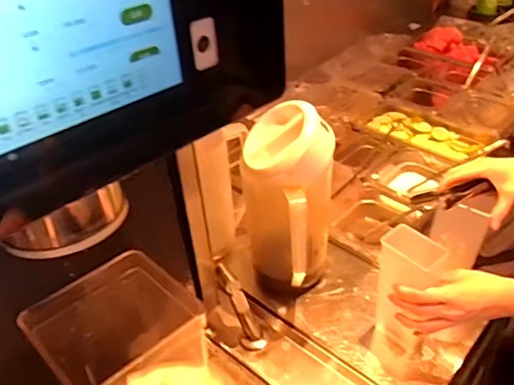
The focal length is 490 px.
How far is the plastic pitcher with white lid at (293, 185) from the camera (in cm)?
72.9
